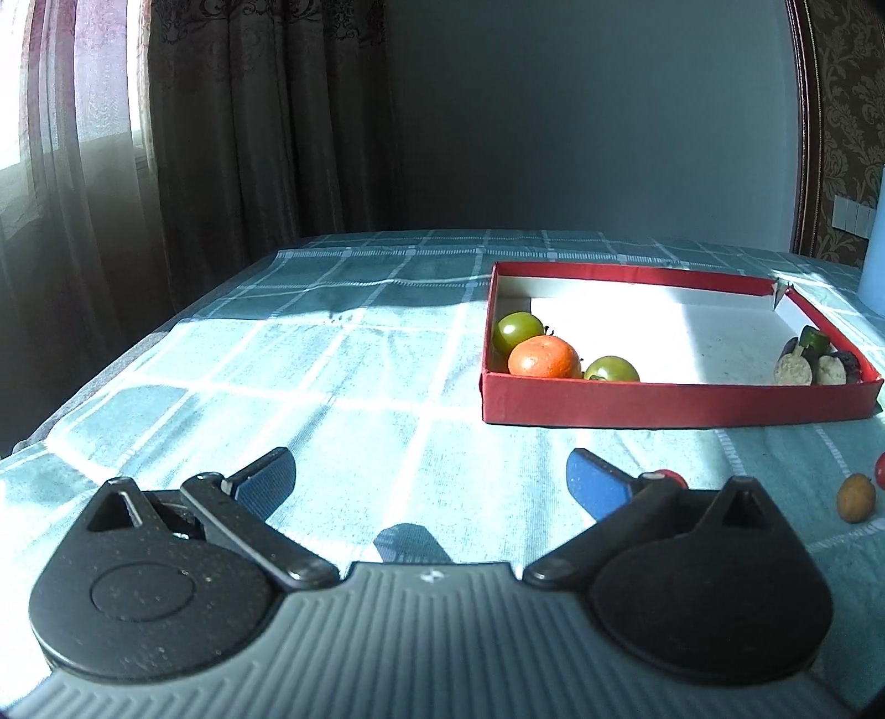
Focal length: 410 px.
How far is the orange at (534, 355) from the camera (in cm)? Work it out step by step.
Actual span ≈ 4.0 cm
Edge pixels: (509, 355), (578, 357)
Span in pixels = sqrt((578 - 509)^2 + (357 - 355)^2) = 69 px
Distance from the camera = focal length * actual span / span in pixels = 410 * 4.0 / 69 = 23.8 cm
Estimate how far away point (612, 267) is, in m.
0.351
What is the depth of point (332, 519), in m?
0.173
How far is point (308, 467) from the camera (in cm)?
20.4
